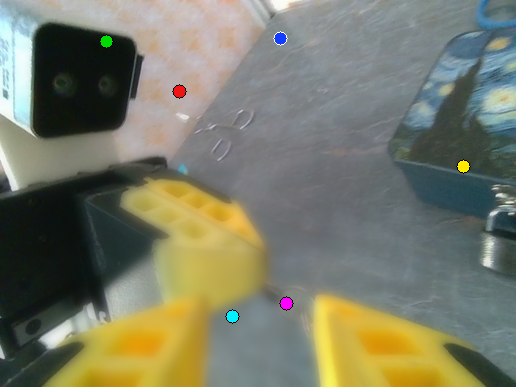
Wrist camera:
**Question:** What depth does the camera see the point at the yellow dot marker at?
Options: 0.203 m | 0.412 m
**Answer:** 0.203 m

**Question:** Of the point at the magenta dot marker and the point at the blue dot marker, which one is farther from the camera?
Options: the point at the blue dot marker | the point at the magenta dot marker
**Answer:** the point at the blue dot marker

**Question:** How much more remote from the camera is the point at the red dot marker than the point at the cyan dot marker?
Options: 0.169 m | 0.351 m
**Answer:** 0.351 m

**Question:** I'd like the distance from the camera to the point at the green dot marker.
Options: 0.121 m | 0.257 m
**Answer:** 0.121 m

